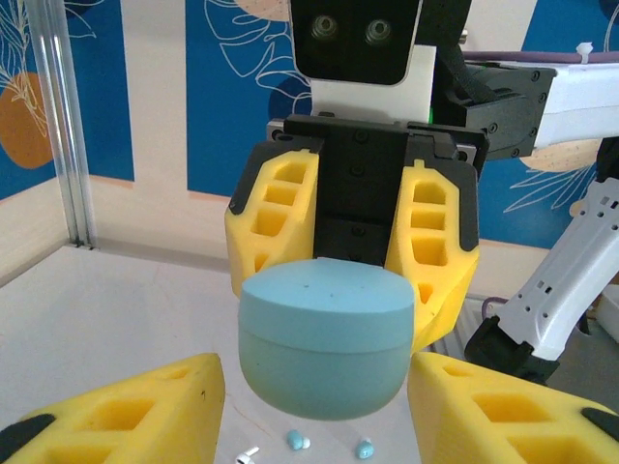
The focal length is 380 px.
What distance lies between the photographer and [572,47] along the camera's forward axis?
0.58 metres

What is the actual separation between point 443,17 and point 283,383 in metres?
0.12

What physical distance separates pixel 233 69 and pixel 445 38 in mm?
589

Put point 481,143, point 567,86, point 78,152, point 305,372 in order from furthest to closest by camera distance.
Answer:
point 78,152 → point 567,86 → point 481,143 → point 305,372

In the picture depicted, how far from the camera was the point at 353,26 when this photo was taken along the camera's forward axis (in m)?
0.13

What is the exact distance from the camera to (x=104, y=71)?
0.68m

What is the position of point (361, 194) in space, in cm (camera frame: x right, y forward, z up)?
(2.2, 16.8, 1.6)

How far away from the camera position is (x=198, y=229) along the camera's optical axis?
2.596 feet

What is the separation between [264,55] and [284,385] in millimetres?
650

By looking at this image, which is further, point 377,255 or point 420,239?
point 377,255

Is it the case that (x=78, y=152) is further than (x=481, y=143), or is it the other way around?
(x=78, y=152)

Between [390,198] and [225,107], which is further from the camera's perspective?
[225,107]

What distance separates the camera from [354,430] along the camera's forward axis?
1.522 feet

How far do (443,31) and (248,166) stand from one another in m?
0.08

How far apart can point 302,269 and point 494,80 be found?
195mm

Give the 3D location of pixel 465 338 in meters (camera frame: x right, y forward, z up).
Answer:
(0.264, 0.644, -0.186)

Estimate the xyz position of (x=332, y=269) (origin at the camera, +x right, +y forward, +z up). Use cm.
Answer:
(0.6, 9.9, -1.0)

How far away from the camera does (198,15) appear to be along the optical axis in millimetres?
622

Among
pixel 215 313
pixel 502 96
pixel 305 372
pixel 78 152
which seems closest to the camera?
pixel 305 372

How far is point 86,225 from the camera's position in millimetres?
806

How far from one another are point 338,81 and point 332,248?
0.08 meters

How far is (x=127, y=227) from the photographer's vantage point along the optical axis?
811 mm

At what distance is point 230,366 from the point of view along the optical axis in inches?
20.89
